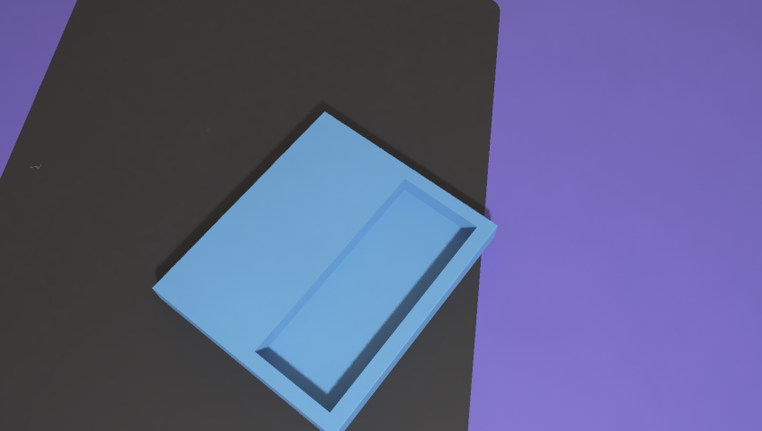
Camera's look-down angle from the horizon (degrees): 64°
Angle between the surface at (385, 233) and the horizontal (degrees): 0°
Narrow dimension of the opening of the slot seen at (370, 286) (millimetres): 50 millimetres
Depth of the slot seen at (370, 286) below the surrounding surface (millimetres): 13 millimetres
